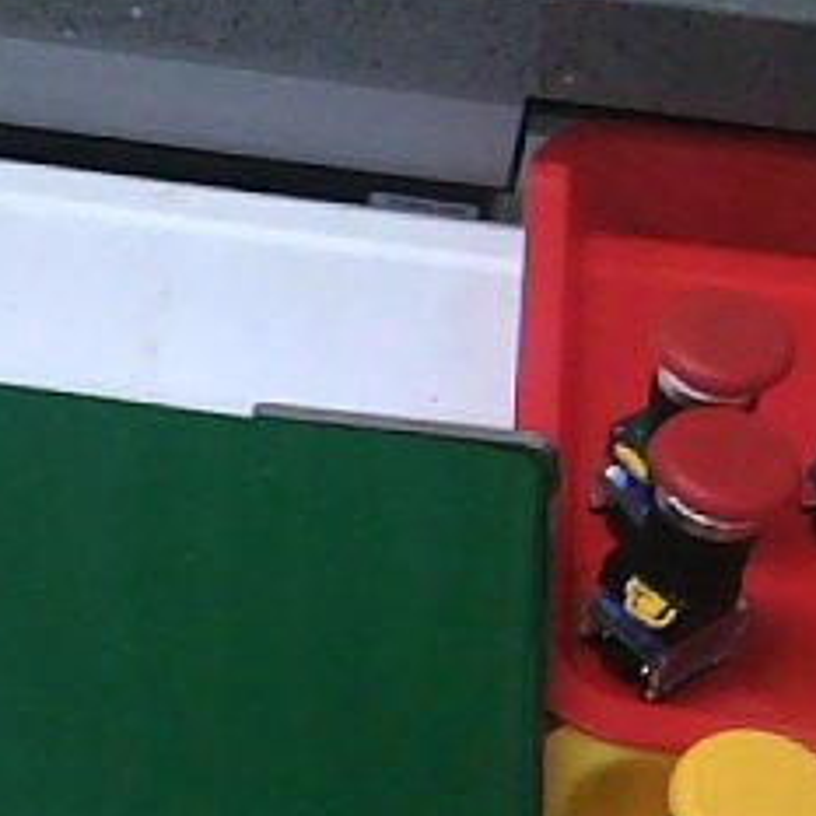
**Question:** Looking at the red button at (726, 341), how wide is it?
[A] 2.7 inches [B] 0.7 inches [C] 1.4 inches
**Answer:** C

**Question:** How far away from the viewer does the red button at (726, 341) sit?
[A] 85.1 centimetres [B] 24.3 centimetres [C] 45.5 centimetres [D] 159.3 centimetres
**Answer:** C

